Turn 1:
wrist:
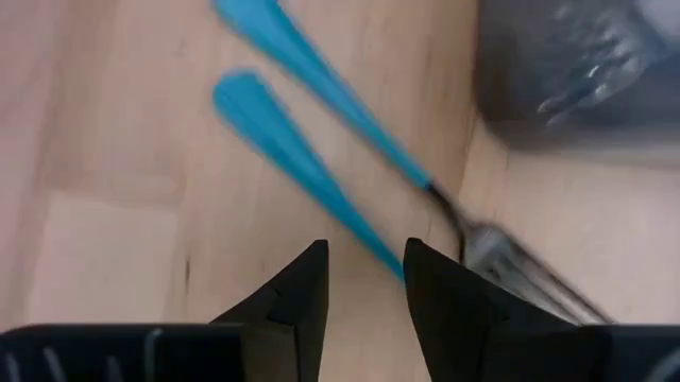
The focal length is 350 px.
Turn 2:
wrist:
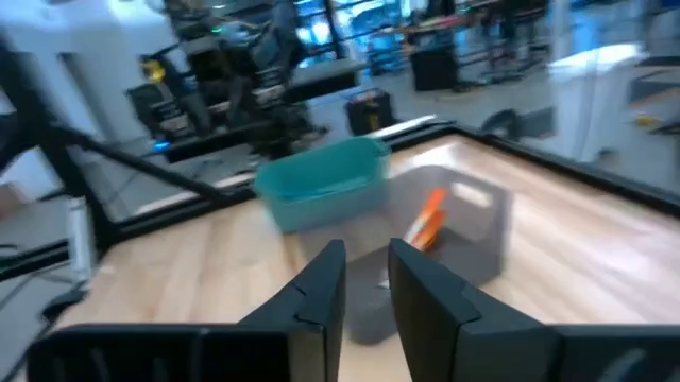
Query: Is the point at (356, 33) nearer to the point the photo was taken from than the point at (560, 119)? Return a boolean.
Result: False
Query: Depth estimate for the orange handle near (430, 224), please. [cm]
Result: Roughly 40.3 cm
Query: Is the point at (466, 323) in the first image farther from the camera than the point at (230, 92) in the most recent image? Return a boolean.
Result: False
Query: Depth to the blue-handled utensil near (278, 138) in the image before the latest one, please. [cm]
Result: Roughly 11.5 cm
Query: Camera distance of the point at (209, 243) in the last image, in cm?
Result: Roughly 57.2 cm
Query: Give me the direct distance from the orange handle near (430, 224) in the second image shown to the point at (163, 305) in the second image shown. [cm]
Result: Roughly 35.6 cm
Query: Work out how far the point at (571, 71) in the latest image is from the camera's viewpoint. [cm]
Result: Roughly 195.6 cm
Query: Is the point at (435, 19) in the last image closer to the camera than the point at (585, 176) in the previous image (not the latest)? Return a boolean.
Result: False
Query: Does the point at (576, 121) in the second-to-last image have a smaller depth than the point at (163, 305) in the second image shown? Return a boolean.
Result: True
